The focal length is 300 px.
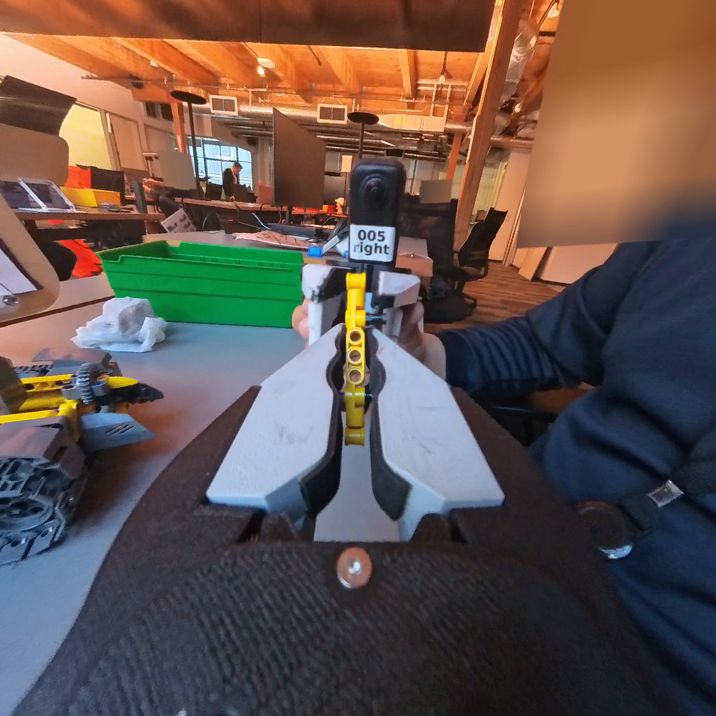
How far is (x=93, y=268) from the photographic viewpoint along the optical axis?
274.0cm

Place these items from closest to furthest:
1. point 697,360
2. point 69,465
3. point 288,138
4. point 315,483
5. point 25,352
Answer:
1. point 315,483
2. point 69,465
3. point 697,360
4. point 25,352
5. point 288,138

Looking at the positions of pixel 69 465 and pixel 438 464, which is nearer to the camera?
pixel 438 464

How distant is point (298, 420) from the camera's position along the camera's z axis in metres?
0.083

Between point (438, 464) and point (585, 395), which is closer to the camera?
point (438, 464)

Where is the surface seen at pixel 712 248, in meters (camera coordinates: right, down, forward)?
(0.241, -0.075, 0.204)

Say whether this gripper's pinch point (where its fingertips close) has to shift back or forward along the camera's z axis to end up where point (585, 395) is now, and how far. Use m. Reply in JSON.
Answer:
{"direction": "forward", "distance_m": 0.125}

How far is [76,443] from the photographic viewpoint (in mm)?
183

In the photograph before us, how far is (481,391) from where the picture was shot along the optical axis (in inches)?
14.47

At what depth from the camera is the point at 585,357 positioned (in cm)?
32.8

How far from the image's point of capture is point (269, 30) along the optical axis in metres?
3.393

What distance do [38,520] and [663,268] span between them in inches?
17.84

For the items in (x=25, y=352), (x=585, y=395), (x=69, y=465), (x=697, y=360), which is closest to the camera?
(x=69, y=465)

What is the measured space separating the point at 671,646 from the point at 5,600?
0.339 metres

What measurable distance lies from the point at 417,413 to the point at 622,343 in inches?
9.84

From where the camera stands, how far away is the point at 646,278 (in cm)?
24.3

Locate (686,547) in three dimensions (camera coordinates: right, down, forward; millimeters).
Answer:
(178, 103, 162)

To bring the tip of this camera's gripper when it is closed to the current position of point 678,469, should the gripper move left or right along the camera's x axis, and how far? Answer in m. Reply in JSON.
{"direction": "right", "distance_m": 0.198}

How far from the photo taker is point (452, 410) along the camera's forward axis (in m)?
0.086

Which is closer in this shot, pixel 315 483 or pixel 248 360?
pixel 315 483

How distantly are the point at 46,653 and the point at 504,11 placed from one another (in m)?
4.520

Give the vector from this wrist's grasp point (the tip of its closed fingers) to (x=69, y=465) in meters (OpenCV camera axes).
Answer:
(-0.164, 0.076, 0.019)

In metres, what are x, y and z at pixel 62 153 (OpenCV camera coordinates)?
(-1.550, -1.071, 1.575)

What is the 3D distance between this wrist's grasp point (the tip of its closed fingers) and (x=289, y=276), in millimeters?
354

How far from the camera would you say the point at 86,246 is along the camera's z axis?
2645 mm

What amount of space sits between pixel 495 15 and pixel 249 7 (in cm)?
264.2

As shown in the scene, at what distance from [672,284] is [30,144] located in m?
2.348
